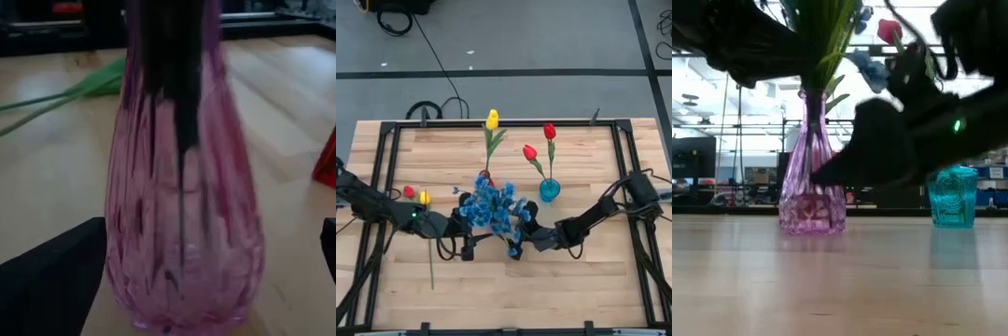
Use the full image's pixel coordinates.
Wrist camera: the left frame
Give me the fingertip distance to the pink vase at [183, 194]. A rough figure will do.

2 centimetres

